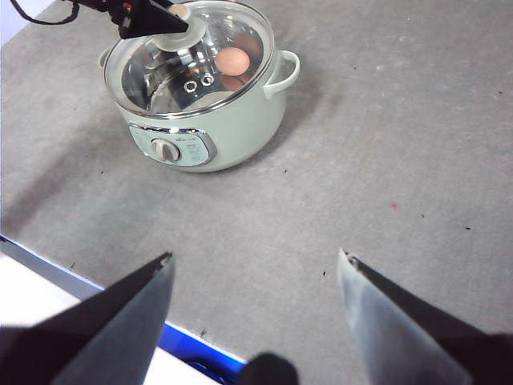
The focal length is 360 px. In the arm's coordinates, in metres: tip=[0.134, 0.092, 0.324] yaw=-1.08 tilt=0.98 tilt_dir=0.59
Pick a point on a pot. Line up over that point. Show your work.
Pot: pixel (216, 128)
Going straight down, the gripper lands at: (300, 377)
Error right in the image ≈ -0.087 m
Error up in the image ≈ 0.268 m
Image right, in the arm's axes = (cos(yaw), sin(yaw)) = (cos(-1.08), sin(-1.08)) = (0.471, -0.882)
Image up, in the arm's axes = (-sin(yaw), cos(yaw)) = (0.882, 0.471)
Move = error right × image right + error up × image up = -0.087 × (0.471, -0.882) + 0.268 × (0.882, 0.471) = (0.195, 0.203) m
New position = tip + move = (0.134, 0.092) + (0.195, 0.203) = (0.329, 0.295) m
Distance to move = √(0.195² + 0.203²) = 0.281 m
Lined up already (within 0.02 m)? 0.281 ≥ 0.02, so no
